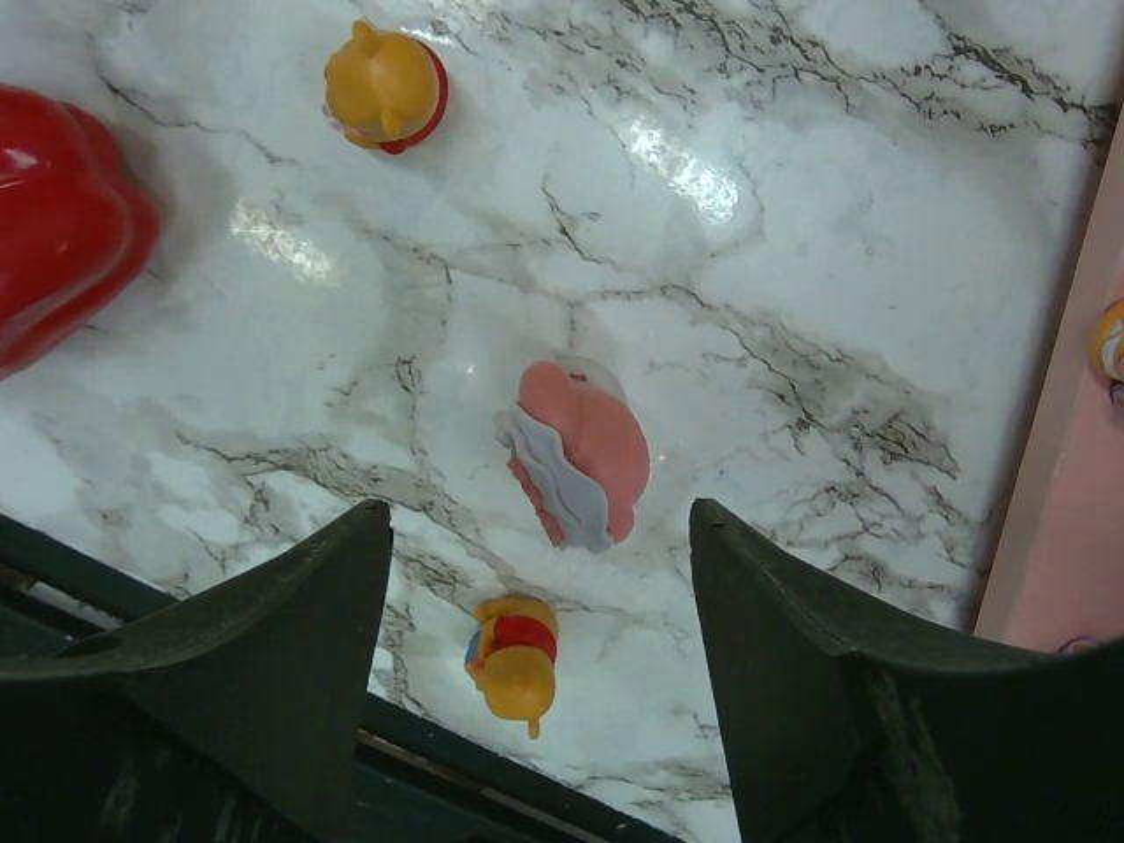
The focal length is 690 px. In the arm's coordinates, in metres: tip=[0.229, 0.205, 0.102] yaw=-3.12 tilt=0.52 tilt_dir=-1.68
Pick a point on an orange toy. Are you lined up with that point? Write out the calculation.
Orange toy: at (522, 655)
Going straight down, the gripper lands at: (533, 455)
Offset right in the picture: about -0.005 m
Offset up in the picture: about -0.084 m
Picture right, in the arm's axes = (cos(yaw), sin(yaw)) = (cos(-3.12), sin(-3.12)) = (-1.000, -0.022)
Picture up, in the arm's axes = (-sin(yaw), cos(yaw)) = (0.022, -1.000)
Move = offset right * picture right + offset up * picture up = -0.005 * (-1.000, -0.022) + (-0.084) * (0.022, -1.000) = (0.003, 0.084) m
Goal = tip + move = (0.229, 0.205) + (0.003, 0.084) = (0.232, 0.289) m
Length of the move = sqrt(0.003^2 + 0.084^2) = 0.084 m
Lined up (within 0.02 m)? 0.084 >= 0.02, so no
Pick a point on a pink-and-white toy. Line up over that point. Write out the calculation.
Pink-and-white toy: at (578, 450)
Going straight down, the gripper lands at: (533, 455)
Offset right in the picture: about 0.012 m
Offset up in the picture: about 0.001 m
Picture right, in the arm's axes = (cos(yaw), sin(yaw)) = (cos(-3.12), sin(-3.12)) = (-1.000, -0.022)
Picture up, in the arm's axes = (-sin(yaw), cos(yaw)) = (0.022, -1.000)
Move = offset right * picture right + offset up * picture up = 0.012 * (-1.000, -0.022) + 0.001 * (0.022, -1.000) = (-0.012, -0.001) m
Goal = tip + move = (0.229, 0.205) + (-0.012, -0.001) = (0.217, 0.204) m
Length of the move = sqrt((-0.012)^2 + (-0.001)^2) = 0.012 m
Already lined up (within 0.02 m)? 0.012 < 0.02, so yes
